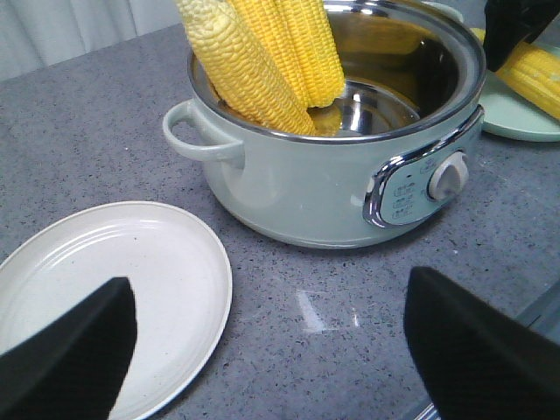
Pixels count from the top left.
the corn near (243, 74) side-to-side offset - Left by 1.5 cm
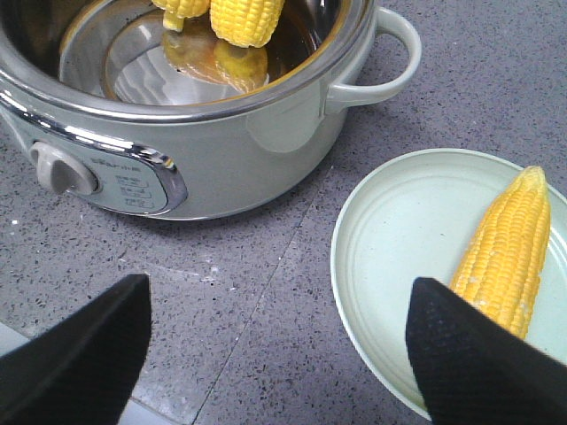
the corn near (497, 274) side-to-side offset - Right by 13.5 cm
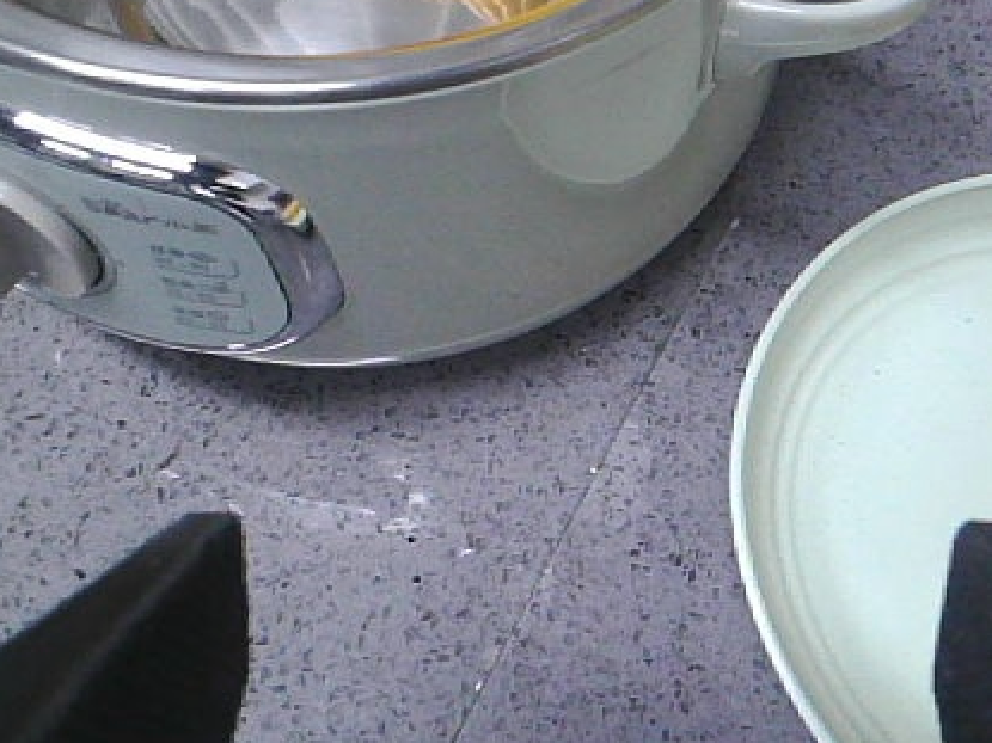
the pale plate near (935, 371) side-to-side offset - Right by 9.5 cm
